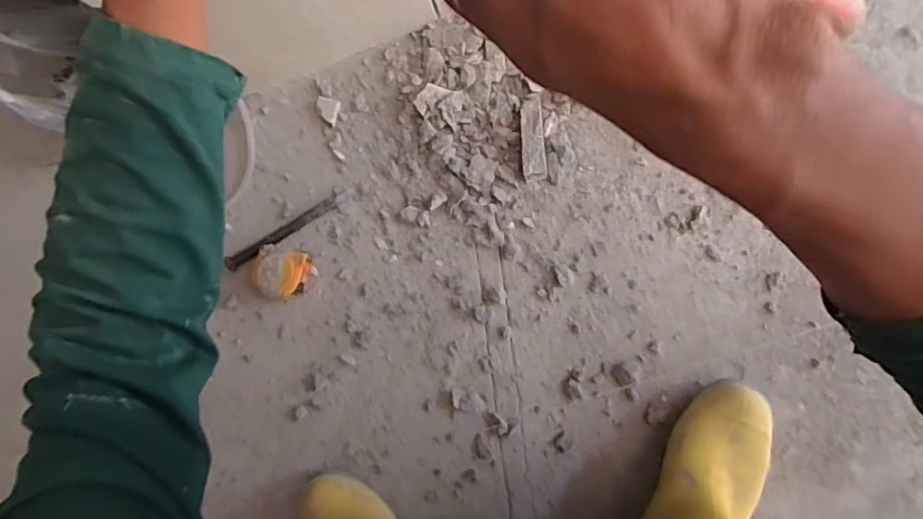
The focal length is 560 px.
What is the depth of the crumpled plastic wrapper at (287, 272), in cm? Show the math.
Opposite edges: (250, 272), (316, 272)
Actual span ≈ 8.0 cm
Span in the image = 316 - 250 = 66 px
Distance from the camera = focal length * actual span / span in the image = 560 * 8.0 / 66 = 67.9 cm
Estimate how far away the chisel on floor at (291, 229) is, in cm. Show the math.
Opposite edges: (225, 266), (349, 193)
Actual span ≈ 17.7 cm
Span in the image = sqrt((349 - 225)^2 + (266 - 193)^2) = 144 px
Distance from the camera = focal length * actual span / span in the image = 560 * 17.7 / 144 = 68.8 cm
